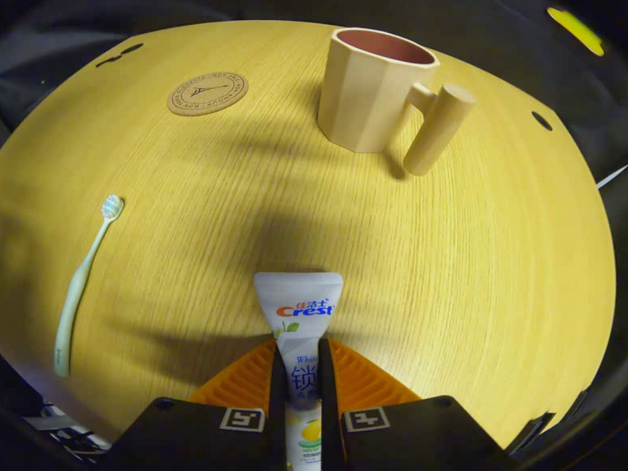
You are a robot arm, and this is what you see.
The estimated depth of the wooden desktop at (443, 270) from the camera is 167 mm.
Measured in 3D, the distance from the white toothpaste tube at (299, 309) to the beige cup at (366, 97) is 155 mm.
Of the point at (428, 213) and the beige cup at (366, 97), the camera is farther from the point at (428, 213).
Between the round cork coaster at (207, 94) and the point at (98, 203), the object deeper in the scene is the round cork coaster at (207, 94).
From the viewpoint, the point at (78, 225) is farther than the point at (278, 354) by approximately 33 mm.
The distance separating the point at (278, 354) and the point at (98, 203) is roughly 200 mm.
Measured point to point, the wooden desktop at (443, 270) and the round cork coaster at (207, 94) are 295 mm apart.
